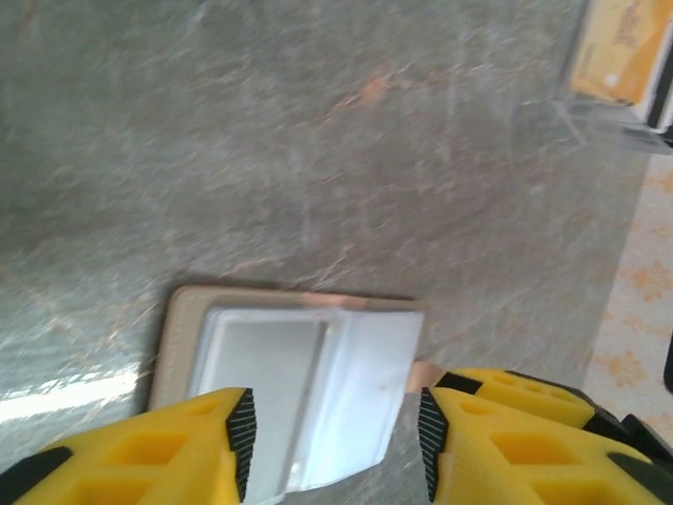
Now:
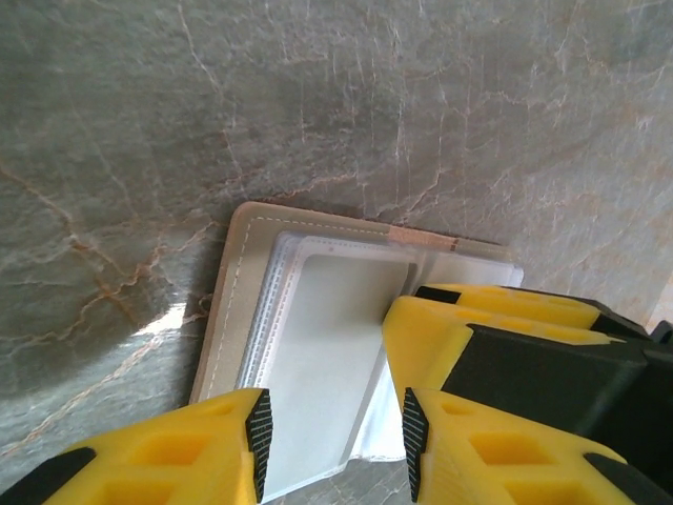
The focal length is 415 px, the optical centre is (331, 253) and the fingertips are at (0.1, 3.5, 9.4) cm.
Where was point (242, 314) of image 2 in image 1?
[181, 369]
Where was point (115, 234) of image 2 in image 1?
[84, 316]
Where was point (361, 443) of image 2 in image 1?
[297, 474]
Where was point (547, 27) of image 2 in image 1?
[425, 135]
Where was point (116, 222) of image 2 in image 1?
[85, 308]
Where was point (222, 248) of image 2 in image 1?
[166, 320]
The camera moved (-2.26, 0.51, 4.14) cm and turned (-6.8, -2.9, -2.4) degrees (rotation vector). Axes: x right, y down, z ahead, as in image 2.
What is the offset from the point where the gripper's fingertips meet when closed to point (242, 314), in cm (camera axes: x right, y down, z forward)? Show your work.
Same point in image 1: (181, 369)
Lens distortion: small
With the camera's turn undone = (181, 369) rotated by (6.8, 2.9, 2.4) degrees = (204, 310)
Shift in x = 204 - 242 = -38 px
Pixels from centre = 204 - 331 = -127 px
Depth = (focal length * move right - pixels from centre * move ahead) / shift = (415 * (-2.26) - (-127) * 4.14) / (-38) = (-937.9 - (-525.78)) / (-38) = -412.12 / (-38) = 10.8 cm
Right of the camera = (x - centre x) * depth / focal length = (242 - 331) * 10.8 / 415 = -2.3 cm
Down from the camera = (y - centre y) * depth / focal length = (314 - 253) * 10.8 / 415 = 1.6 cm
Offset = (right, down, depth) - fingertips = (-2.3, 1.6, 10.8) - (0.1, 3.5, 9.4) = (-2.4, -1.9, 1.4) cm
Would the fingertips close on that exact spot? no
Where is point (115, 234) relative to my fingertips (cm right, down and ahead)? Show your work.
Same point in image 1: (84, 316)
Lens distortion: small
With the camera's turn undone = (84, 316) rotated by (6.8, 2.9, 2.4) degrees = (112, 256)
Shift in y = 256 - 234 = 22 px
Pixels from centre = 256 - 253 = 3 px
Depth = (focal length * move down - pixels from centre * move ahead) / shift = (415 * 0.51 - 3 * 4.14) / 22 = (211.65 - 12.42) / 22 = 199.23 / 22 = 9.1 cm
Right of the camera = (x - centre x) * depth / focal length = (115 - 331) * 9.1 / 415 = -4.7 cm
Down from the camera = (y - centre y) * depth / focal length = (234 - 253) * 9.1 / 415 = -0.4 cm
Offset = (right, down, depth) - fingertips = (-4.7, -0.4, 9.1) - (0.1, 3.5, 9.4) = (-4.8, -3.9, -0.3) cm
Would the fingertips close on that exact spot? no
